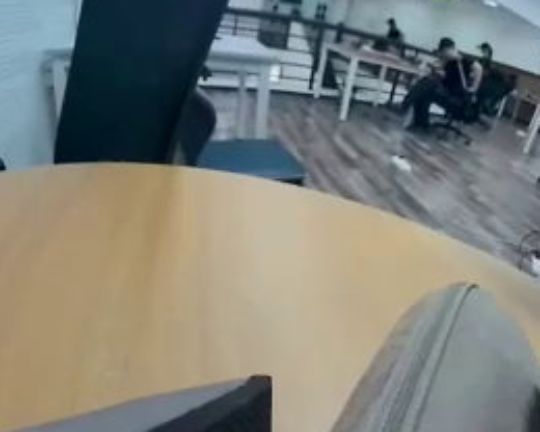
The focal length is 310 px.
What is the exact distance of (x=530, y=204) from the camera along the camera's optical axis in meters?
1.832

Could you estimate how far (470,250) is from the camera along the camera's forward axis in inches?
10.03

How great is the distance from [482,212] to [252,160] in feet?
5.003

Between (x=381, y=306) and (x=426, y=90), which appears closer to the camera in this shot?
(x=381, y=306)

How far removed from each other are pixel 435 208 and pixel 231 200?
1759 millimetres

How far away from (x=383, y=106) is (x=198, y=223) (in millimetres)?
4241

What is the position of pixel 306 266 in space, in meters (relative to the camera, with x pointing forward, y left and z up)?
(0.239, -0.026, -0.038)

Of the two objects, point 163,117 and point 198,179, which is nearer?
point 198,179

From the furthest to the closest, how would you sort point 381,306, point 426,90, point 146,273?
point 426,90 > point 146,273 > point 381,306

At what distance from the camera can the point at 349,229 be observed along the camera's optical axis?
28.2 cm

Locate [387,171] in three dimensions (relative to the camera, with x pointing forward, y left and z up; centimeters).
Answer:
(217.5, -83.2, 33.7)

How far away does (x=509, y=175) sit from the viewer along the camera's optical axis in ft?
7.505

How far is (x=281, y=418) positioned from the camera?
0.143 m

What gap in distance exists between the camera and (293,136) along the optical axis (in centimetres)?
271.2

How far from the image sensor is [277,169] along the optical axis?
1150 millimetres

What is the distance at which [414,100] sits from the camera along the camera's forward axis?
2971mm

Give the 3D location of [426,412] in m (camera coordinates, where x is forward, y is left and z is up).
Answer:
(0.055, -0.030, -0.043)

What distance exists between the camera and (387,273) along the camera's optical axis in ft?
0.761

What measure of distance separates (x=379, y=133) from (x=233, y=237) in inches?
117.92

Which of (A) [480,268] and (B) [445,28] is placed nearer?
(A) [480,268]

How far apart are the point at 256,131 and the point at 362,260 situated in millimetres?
1412

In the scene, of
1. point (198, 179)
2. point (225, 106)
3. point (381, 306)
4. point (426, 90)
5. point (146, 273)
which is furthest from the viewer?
point (225, 106)

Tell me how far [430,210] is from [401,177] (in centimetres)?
46.9
